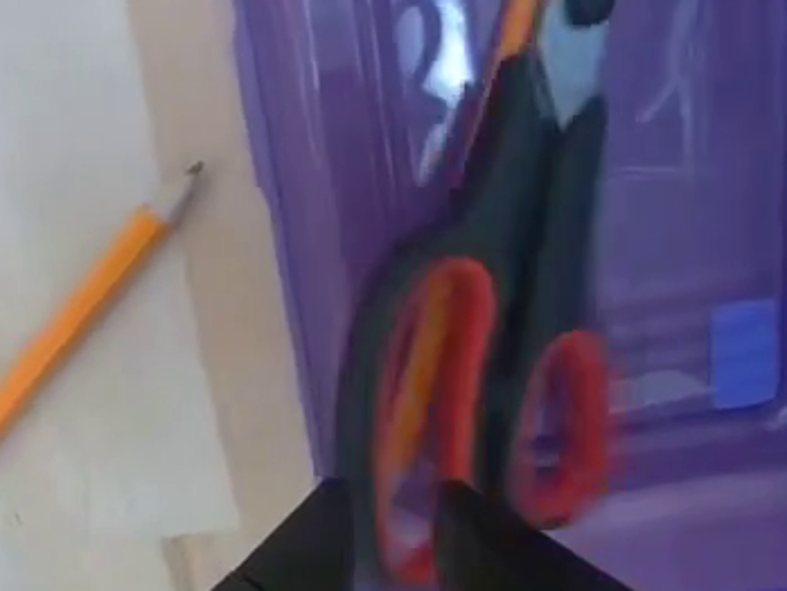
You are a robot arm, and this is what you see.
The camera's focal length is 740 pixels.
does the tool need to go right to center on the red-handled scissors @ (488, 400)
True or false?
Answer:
True.
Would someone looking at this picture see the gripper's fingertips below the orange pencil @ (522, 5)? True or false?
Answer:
True.
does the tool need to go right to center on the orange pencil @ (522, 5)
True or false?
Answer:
True.
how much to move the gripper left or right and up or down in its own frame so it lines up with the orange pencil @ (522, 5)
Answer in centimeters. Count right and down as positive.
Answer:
2.9, -7.5
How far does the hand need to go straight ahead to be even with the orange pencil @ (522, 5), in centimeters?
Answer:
6.6
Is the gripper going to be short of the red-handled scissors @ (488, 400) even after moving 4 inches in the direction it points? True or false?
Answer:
False.
